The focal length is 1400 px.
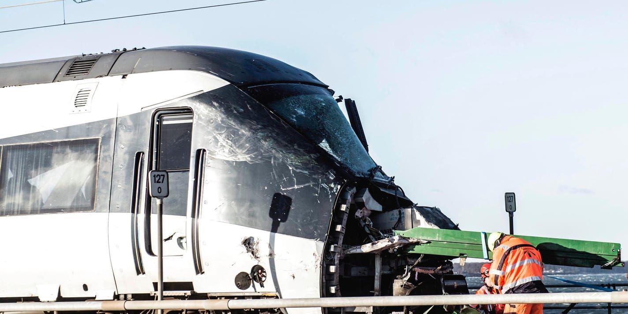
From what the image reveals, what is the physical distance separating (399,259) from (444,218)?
5.01 feet

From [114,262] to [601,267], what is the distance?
6.06m

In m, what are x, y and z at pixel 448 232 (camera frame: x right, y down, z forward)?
(1.65, 0.93, 17.27)

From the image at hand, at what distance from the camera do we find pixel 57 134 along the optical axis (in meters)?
19.1

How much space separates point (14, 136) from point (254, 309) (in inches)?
184

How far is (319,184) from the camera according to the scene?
1702cm

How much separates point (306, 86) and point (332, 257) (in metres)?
4.36

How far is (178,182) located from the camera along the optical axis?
1769cm

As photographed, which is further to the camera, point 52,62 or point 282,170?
point 52,62

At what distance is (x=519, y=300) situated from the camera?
11.0m

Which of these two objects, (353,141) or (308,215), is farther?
(353,141)

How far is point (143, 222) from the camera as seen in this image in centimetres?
1756

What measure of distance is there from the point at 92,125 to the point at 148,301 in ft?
17.8

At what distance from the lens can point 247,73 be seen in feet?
61.9

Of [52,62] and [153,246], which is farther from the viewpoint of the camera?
[52,62]

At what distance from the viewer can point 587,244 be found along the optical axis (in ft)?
55.0

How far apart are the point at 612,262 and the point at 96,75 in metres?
7.59

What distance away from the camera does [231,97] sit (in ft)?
59.1

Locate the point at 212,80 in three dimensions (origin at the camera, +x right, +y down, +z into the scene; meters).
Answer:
(-1.31, -0.99, 18.22)

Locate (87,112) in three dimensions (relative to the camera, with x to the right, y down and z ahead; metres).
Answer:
(-3.04, -0.60, 18.87)

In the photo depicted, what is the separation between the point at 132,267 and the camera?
1759 centimetres
